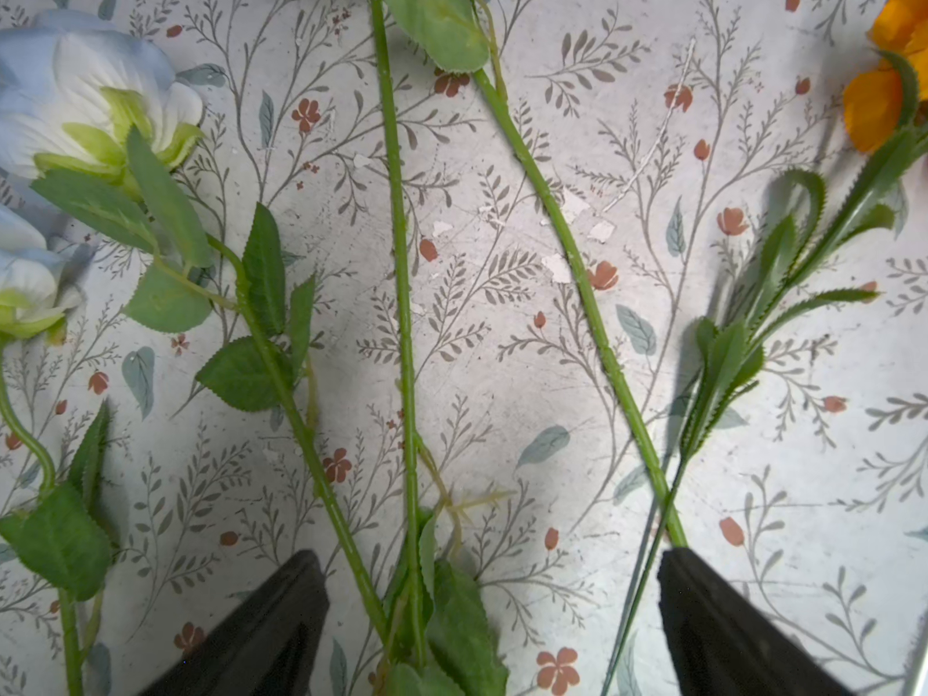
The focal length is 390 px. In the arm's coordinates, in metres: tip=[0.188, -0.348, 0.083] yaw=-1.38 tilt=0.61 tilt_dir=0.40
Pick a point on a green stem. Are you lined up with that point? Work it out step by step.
Green stem: pixel (413, 511)
Spot straight below the gripper: (512, 496)
Gap right in the picture ≈ -0.043 m
Gap up in the picture ≈ -0.007 m
Picture right, in the arm's axes = (cos(yaw), sin(yaw)) = (cos(-1.38), sin(-1.38)) = (0.190, -0.982)
Picture up, in the arm's axes = (-sin(yaw), cos(yaw)) = (0.982, 0.190)
Move = gap right × picture right + gap up × picture up = -0.043 × (0.190, -0.982) + (-0.007) × (0.982, 0.190) = (-0.015, 0.041) m
Goal = tip + move = (0.188, -0.348) + (-0.015, 0.041) = (0.173, -0.307) m
Length of the move = √((-0.015)² + 0.041²) = 0.044 m
Lined up (within 0.02 m)? 0.044 ≥ 0.02, so no
